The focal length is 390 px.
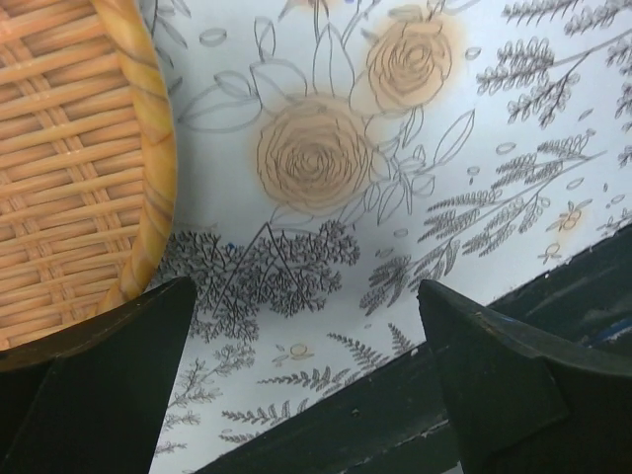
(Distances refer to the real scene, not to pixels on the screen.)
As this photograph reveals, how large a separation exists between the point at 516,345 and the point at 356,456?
18.5cm

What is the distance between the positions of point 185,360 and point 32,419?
11.2cm

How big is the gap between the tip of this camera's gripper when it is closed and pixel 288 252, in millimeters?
15

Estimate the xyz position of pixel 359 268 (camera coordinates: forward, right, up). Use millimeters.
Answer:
(158, 21, -11)

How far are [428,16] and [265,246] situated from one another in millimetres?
92

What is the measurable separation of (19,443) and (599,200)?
19.8 cm

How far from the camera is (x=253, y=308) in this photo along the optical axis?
162 millimetres

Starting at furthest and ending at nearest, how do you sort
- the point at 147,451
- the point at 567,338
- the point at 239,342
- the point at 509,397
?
the point at 567,338
the point at 239,342
the point at 147,451
the point at 509,397

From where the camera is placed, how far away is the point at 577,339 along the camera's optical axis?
0.20 metres

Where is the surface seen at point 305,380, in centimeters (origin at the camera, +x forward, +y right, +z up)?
(19.0, -0.1, -6.9)

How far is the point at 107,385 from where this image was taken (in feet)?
0.29

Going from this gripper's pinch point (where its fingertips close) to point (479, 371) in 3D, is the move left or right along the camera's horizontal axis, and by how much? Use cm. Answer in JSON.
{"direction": "right", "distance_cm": 4.5}

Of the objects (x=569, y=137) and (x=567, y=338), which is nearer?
(x=569, y=137)

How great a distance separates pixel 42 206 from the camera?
0.12 metres

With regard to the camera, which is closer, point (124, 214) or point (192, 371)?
point (124, 214)

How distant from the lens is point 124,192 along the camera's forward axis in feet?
0.39

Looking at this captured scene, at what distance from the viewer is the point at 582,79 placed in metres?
0.13

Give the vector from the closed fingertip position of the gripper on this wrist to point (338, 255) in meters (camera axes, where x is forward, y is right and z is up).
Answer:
(0.004, 0.013, 0.012)

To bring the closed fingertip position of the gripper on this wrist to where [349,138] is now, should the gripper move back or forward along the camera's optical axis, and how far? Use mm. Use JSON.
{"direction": "back", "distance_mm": 20}

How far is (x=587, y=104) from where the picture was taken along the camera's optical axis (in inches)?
5.25

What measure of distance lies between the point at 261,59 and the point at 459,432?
0.401ft

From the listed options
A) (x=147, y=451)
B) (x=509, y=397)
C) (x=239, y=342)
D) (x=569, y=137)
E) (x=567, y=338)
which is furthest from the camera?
(x=567, y=338)

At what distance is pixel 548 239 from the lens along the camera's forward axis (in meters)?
0.16

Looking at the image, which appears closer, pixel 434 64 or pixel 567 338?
pixel 434 64

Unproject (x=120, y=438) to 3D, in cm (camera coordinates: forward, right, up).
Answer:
(9.4, -4.6, -4.9)

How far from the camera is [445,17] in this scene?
113 millimetres
